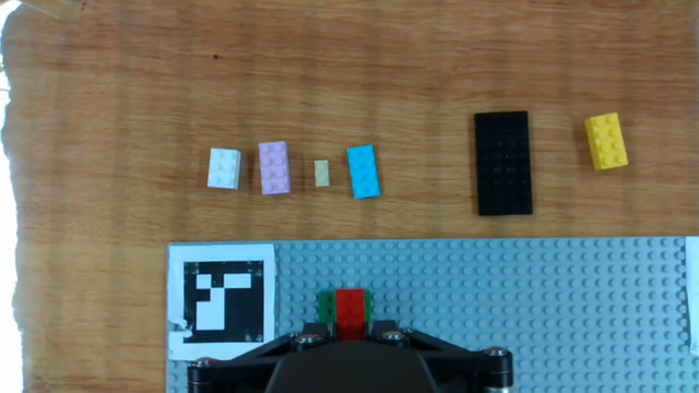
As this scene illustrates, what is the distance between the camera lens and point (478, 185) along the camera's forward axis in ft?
1.006

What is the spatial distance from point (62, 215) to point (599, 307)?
0.342 metres

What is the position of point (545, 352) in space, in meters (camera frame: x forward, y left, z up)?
(0.300, -0.116, -0.090)

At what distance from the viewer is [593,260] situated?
30.3 centimetres

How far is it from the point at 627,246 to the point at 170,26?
319 millimetres

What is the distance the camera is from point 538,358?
30.1 cm

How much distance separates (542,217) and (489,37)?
0.118 meters

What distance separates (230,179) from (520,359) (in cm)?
20.8

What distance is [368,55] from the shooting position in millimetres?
316

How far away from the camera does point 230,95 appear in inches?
12.53

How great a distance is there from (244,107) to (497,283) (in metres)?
0.194

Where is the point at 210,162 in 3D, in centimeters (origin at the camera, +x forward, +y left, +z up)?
(30.5, 8.9, 2.6)

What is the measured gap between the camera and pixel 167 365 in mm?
310

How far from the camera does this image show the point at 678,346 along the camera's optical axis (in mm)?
297

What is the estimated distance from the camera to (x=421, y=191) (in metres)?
0.310

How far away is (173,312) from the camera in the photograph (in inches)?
12.20

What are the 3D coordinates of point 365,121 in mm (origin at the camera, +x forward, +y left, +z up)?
(314, -7, 52)

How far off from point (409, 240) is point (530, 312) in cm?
8.5
